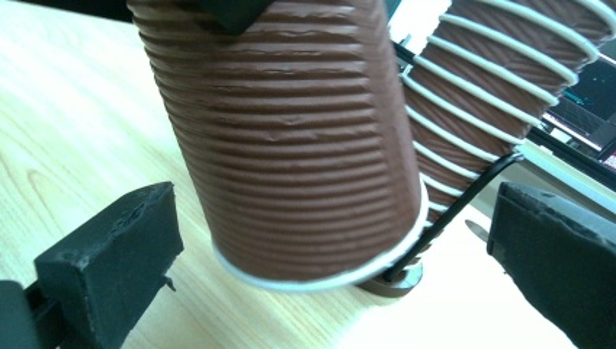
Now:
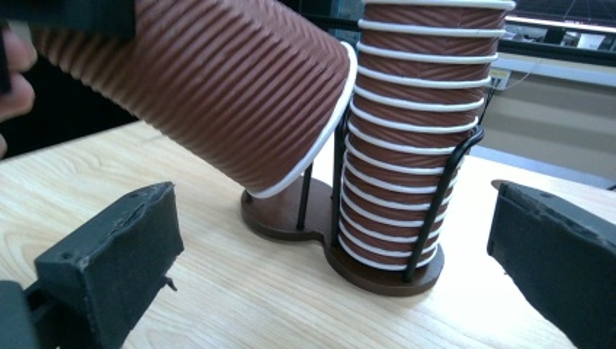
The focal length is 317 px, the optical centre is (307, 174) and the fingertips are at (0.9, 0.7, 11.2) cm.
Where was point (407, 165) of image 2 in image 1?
[445, 157]
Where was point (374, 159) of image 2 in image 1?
[412, 138]
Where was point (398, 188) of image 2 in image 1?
[426, 178]
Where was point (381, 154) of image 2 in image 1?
[423, 136]
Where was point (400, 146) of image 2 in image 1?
[448, 133]
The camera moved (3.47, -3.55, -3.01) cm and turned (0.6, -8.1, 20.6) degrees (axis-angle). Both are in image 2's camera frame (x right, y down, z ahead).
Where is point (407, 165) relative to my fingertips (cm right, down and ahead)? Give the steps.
Same point in image 1: (445, 157)
Lens distortion: small
With the camera's turn undone = (445, 157) rotated by (-0.6, 8.1, -20.6) degrees = (485, 100)
Parallax in x = 485 - 407 = 78 px
Pixels from centre = 485 - 307 = 178 px
Depth = (focal length * move right - pixels from centre * move ahead) / parallax = (317 * 3.47 - 178 * (-3.01)) / 78 = (1099.99 - (-535.78)) / 78 = 1635.77 / 78 = 21.0 cm
Right of the camera = (x - centre x) * depth / focal length = (407 - 307) * 21.0 / 317 = 6.6 cm
Down from the camera = (y - centre y) * depth / focal length = (165 - 174) * 21.0 / 317 = -0.6 cm
Offset = (right, down, depth) - fingertips = (6.6, -0.6, 21.0) - (0.9, 0.7, 11.2) = (5.7, -1.3, 9.8) cm
Between the fingers? no
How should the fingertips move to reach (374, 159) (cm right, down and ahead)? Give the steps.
Same point in image 1: (412, 138)
Lens distortion: small
With the camera's turn undone = (412, 138) rotated by (-0.6, 8.1, -20.6) degrees = (443, 95)
Parallax in x = 443 - 374 = 69 px
Pixels from centre = 443 - 307 = 136 px
Depth = (focal length * move right - pixels from centre * move ahead) / parallax = (317 * 3.47 - 136 * (-3.01)) / 69 = (1099.99 - (-409.36)) / 69 = 1509.35 / 69 = 21.9 cm
Right of the camera = (x - centre x) * depth / focal length = (374 - 307) * 21.9 / 317 = 4.6 cm
Down from the camera = (y - centre y) * depth / focal length = (159 - 174) * 21.9 / 317 = -1.0 cm
Offset = (right, down, depth) - fingertips = (4.6, -1.0, 21.9) - (0.9, 0.7, 11.2) = (3.7, -1.7, 10.7) cm
Between the fingers? no
